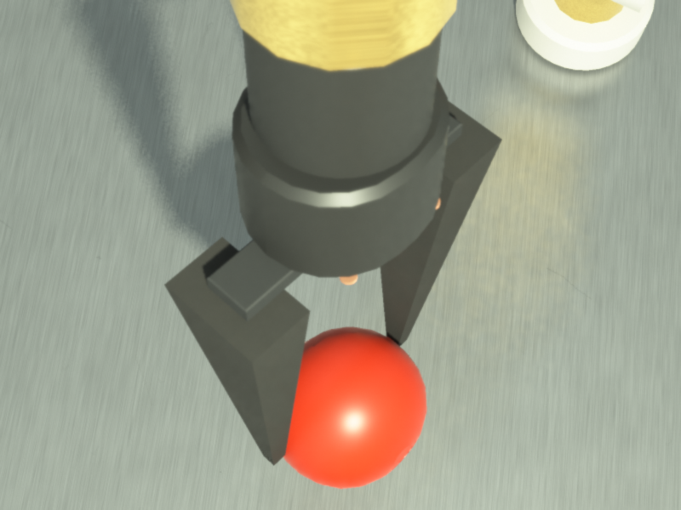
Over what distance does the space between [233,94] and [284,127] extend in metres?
0.552

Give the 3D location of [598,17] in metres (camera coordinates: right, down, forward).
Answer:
(0.169, -0.156, 0.806)

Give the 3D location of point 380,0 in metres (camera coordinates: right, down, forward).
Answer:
(0.008, -0.051, 0.245)

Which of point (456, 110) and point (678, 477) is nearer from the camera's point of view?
point (456, 110)

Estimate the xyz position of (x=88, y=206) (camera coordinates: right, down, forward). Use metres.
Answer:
(-0.165, -0.032, 0.806)

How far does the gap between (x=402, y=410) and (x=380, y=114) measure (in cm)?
17.6

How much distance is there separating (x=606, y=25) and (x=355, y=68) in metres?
0.588

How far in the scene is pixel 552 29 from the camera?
0.812 meters

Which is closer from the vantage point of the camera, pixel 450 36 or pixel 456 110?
pixel 456 110

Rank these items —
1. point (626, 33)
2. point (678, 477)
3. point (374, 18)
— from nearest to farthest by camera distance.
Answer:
1. point (374, 18)
2. point (678, 477)
3. point (626, 33)

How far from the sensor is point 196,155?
81.8cm

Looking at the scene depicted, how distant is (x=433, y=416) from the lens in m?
0.766

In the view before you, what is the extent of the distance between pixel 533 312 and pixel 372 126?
521 millimetres

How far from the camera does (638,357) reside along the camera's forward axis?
0.780 meters

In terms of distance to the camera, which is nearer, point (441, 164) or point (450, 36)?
point (441, 164)

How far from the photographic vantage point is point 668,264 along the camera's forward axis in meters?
0.799

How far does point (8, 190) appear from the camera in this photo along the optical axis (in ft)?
2.653

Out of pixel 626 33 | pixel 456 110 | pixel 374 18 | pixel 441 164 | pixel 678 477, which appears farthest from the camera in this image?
pixel 626 33

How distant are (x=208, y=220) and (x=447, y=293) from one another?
0.533 ft

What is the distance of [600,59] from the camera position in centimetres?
82.5

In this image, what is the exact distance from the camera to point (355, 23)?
25.0 centimetres

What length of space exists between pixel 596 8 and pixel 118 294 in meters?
0.359

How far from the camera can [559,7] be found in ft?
2.672
